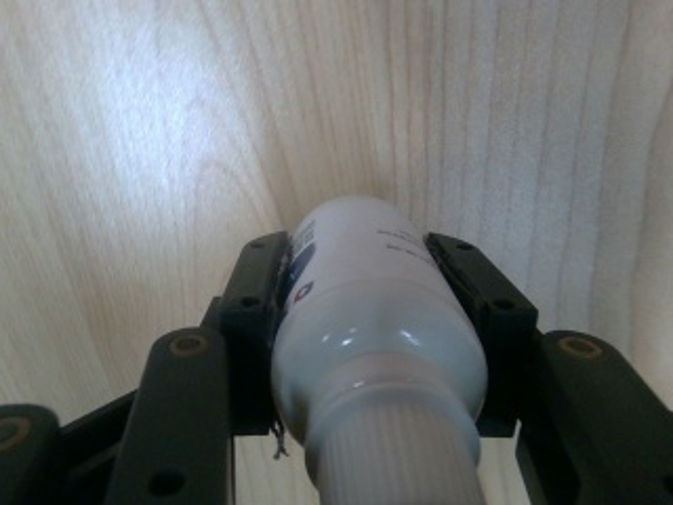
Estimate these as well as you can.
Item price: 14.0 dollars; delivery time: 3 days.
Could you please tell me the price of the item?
14.0 dollars
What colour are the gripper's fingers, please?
Black
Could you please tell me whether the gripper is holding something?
Yes, it is.
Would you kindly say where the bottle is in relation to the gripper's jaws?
The bottle is between the two jaws of the gripper.
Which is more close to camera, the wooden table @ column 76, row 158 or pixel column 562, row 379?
pixel column 562, row 379
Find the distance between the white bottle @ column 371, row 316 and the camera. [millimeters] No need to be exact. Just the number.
65
